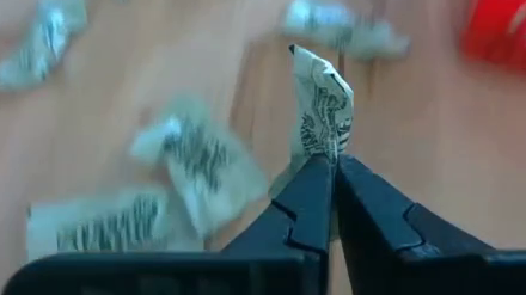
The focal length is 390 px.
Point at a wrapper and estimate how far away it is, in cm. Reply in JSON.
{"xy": [214, 170], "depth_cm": 14.7}
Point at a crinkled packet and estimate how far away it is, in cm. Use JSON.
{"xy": [320, 20], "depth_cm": 18.0}
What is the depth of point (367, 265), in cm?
7.6
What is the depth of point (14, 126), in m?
0.157
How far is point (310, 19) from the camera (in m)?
0.182
